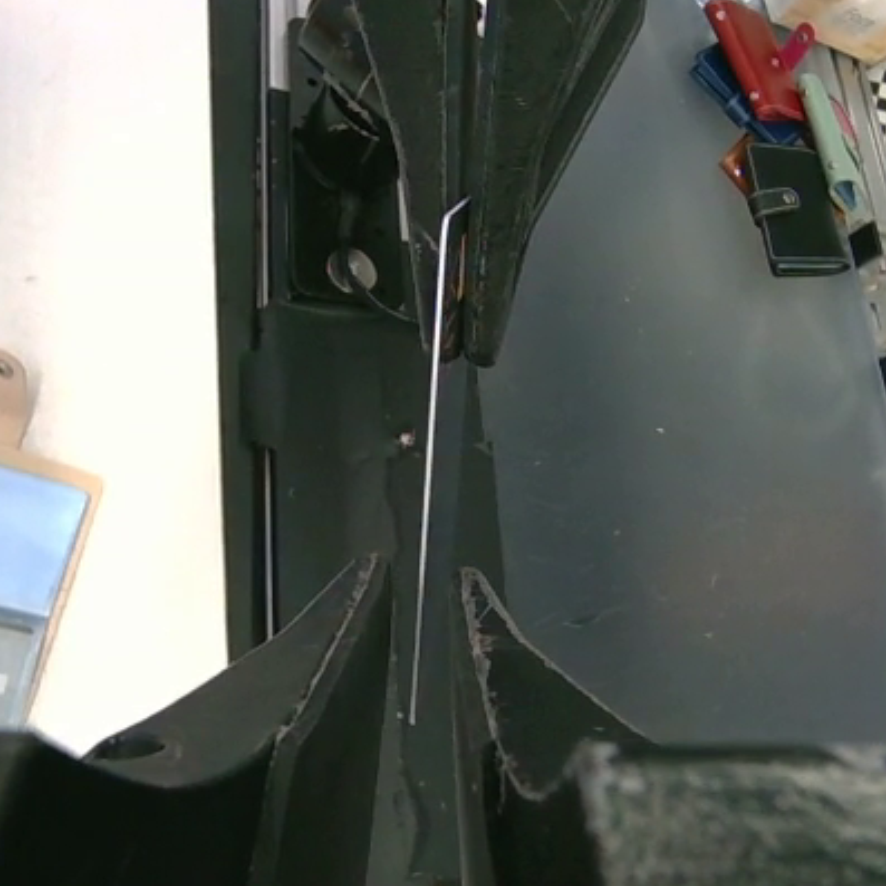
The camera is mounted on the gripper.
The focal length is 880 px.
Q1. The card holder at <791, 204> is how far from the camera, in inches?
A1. ~26.6 in

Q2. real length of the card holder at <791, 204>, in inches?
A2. ~4.2 in

